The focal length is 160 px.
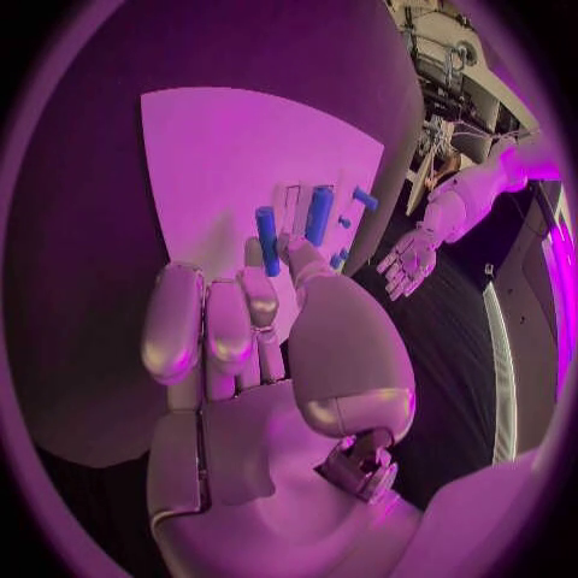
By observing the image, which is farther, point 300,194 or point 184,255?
point 300,194

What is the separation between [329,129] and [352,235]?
239 millimetres

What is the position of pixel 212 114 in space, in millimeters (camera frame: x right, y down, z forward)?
(-49, -95, 80)

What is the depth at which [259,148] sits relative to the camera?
11.7 cm

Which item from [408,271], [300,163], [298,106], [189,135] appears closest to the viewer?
[189,135]

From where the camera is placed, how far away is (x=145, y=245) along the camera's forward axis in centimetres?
9.4

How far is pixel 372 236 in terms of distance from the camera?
54.1cm

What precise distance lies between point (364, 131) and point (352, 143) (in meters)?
0.04

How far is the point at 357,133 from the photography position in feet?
0.60

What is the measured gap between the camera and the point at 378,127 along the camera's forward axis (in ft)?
0.69

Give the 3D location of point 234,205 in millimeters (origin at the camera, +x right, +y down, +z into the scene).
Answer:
(-45, -59, 132)

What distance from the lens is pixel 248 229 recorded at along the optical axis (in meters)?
0.16

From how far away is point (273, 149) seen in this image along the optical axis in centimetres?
12.7

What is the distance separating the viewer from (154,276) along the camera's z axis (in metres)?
0.11

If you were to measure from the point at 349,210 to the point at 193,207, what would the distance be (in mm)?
270

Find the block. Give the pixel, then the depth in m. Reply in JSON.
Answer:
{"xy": [318, 216], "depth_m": 0.180}

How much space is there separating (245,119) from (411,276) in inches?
14.60

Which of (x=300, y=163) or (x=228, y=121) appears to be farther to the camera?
(x=300, y=163)
